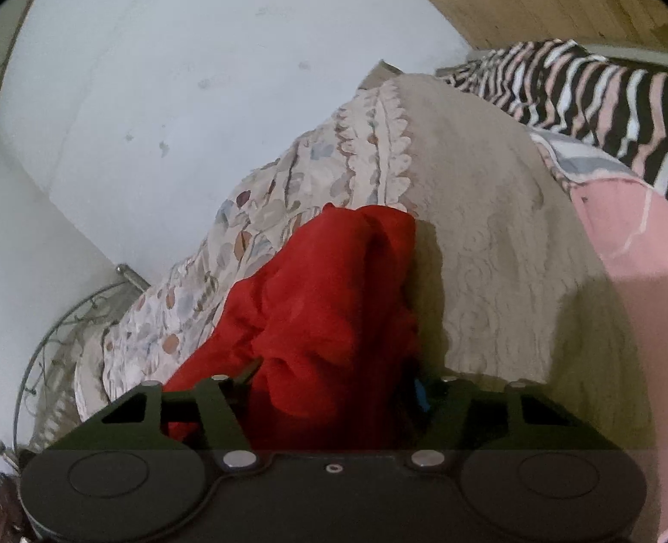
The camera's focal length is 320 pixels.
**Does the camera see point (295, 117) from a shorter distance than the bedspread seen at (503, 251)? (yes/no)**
no

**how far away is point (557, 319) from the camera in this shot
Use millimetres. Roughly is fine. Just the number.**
102

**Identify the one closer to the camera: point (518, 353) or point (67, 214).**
point (518, 353)

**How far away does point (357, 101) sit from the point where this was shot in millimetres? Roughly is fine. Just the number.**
606

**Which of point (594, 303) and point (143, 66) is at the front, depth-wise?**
point (594, 303)

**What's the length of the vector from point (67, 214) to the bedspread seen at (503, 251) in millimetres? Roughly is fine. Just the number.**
2583

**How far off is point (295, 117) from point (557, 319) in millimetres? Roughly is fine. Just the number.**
1444

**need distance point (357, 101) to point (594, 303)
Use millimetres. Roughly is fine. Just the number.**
635

